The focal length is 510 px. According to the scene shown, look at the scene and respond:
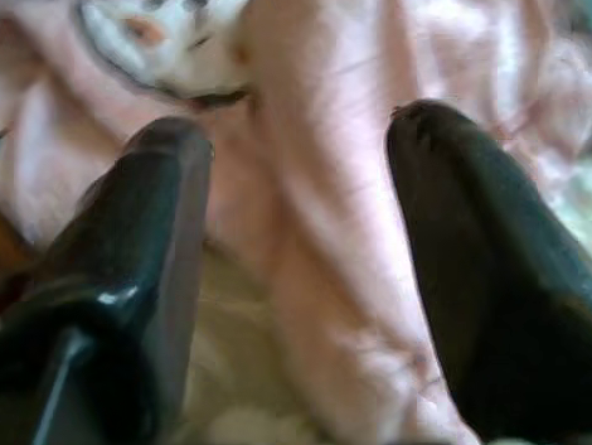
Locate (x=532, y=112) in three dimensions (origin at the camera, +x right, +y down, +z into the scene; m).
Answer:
(0.147, -0.068, 0.312)

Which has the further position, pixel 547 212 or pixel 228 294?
pixel 228 294

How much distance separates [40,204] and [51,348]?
0.258m

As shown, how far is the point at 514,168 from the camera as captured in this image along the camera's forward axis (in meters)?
0.070

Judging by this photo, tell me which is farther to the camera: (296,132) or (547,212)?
(296,132)

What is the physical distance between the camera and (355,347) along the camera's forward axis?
0.238m

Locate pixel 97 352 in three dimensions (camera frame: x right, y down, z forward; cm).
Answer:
(-2.6, 1.7, 6.6)

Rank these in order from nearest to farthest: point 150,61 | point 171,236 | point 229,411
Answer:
point 171,236
point 229,411
point 150,61

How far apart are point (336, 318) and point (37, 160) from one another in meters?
0.198

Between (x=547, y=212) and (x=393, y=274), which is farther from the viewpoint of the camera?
(x=393, y=274)

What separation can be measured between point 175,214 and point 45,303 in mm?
19

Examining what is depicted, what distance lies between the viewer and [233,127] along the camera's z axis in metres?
0.307

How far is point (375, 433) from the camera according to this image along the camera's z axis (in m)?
0.235

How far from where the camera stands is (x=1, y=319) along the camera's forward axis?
63 millimetres

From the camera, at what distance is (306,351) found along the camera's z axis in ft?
0.829

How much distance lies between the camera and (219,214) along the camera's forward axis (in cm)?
28.9

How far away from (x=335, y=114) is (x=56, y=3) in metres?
0.205

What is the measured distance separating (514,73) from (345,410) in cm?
22.5

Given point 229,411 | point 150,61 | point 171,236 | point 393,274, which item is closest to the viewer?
point 171,236

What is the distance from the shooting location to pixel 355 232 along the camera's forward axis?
249mm

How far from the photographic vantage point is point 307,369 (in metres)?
0.252

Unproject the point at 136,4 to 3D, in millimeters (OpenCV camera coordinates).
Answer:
(-112, -152, 343)

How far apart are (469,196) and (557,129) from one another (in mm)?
288
